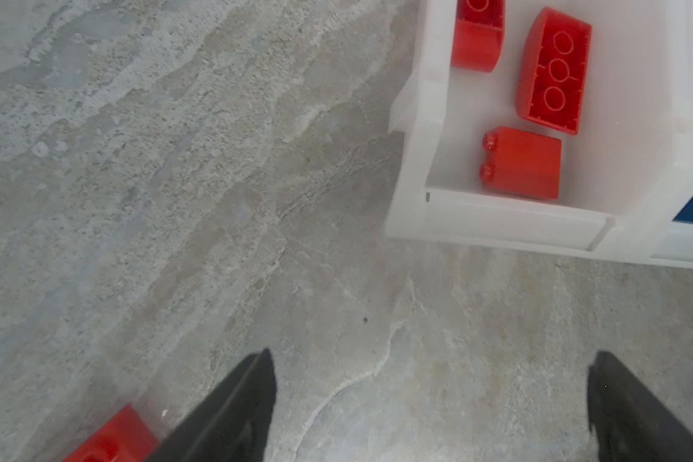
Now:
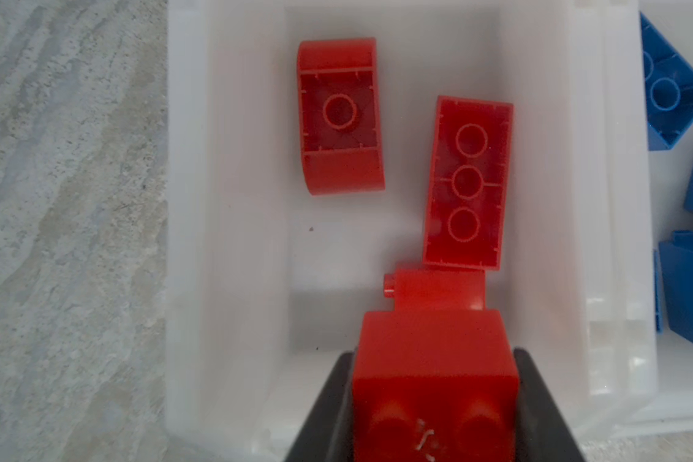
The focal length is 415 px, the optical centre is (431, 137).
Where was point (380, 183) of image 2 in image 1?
[491, 65]
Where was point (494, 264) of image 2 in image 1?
[574, 129]
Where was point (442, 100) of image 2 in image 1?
[547, 10]
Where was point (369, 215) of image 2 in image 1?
[472, 93]
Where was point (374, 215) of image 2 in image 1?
[476, 94]
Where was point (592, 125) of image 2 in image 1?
[680, 4]
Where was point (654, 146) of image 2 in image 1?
hidden
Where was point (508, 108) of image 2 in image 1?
[589, 26]
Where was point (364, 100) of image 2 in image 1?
out of view
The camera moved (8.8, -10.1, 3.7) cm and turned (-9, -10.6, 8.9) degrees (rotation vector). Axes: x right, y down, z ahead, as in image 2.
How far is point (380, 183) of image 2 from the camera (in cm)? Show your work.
Same point in image 1: (491, 65)
Lens distortion: small
Without the rotation = (491, 65) rotated by (9, 10.6, -8.9) degrees = (558, -25)
Parallax in y = -25 − 183 = -208 px
Pixels from centre = -25 − 137 = -162 px
Depth = (focal length × move down − pixels from centre × move ahead) ÷ parallax = (415 × (-10.1) − (-162) × 3.7) ÷ (-208) = (-4191.5 − (-599.4)) ÷ (-208) = -3592.1 ÷ (-208) = 17.3 cm
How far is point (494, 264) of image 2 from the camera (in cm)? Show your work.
Same point in image 1: (574, 129)
Lens distortion: small, but non-square pixels can throw off triangulation
Depth ≈ 16.7 cm
